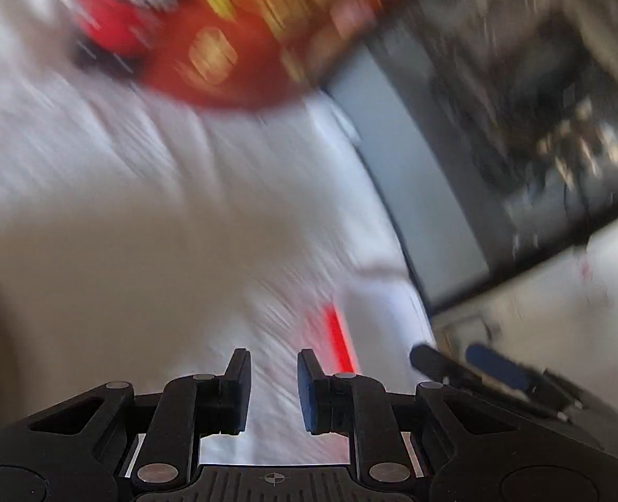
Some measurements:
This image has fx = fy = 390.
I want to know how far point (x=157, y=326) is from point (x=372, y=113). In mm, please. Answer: About 348 millimeters
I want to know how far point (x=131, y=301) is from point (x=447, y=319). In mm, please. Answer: About 298 millimeters
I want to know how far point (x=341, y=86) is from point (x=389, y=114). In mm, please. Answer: About 91 millimeters
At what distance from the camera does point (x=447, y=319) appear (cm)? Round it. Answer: About 38 centimeters
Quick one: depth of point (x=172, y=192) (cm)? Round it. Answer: About 33 centimeters
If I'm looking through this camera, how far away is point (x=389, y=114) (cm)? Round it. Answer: About 44 centimeters
